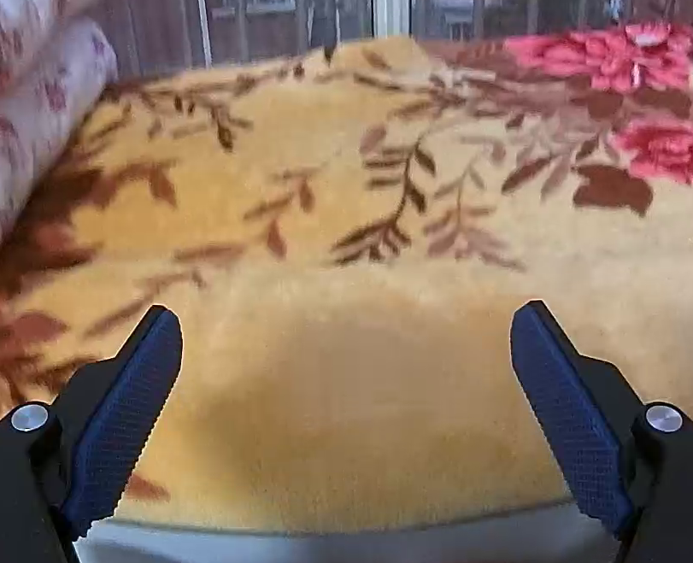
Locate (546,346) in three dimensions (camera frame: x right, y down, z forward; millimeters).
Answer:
(40, 14, 102)

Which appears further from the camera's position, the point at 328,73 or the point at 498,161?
the point at 328,73

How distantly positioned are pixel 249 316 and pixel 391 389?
0.11 meters

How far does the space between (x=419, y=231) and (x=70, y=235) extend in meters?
0.32

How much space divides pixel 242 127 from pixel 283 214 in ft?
0.60

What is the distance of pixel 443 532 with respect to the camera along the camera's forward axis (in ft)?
1.20

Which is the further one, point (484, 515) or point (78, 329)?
point (78, 329)

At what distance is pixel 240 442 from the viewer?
276mm

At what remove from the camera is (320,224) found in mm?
454

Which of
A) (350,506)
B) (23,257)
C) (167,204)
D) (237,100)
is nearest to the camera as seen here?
(350,506)

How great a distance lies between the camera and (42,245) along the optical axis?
0.43 metres

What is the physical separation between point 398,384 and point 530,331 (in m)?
0.20

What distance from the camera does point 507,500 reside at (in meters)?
0.27

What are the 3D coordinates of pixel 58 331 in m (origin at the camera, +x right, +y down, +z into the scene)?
(-0.199, 0.042, 0.327)

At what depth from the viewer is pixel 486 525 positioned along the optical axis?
1.196ft

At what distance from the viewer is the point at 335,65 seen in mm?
722

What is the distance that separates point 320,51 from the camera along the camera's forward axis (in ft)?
2.46

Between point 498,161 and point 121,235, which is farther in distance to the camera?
point 498,161

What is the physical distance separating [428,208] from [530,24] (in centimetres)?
63.6

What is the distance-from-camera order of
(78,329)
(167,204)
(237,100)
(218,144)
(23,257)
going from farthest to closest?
(237,100), (218,144), (167,204), (23,257), (78,329)

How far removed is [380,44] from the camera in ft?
2.43

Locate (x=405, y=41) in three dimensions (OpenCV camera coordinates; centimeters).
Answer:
(9.1, -36.4, 74.0)

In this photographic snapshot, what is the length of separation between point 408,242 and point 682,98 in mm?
548
